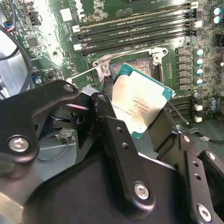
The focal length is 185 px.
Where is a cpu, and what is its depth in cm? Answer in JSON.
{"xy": [137, 105], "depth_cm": 14.4}
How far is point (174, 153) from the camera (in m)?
0.109
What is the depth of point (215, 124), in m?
0.287
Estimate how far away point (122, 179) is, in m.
0.063
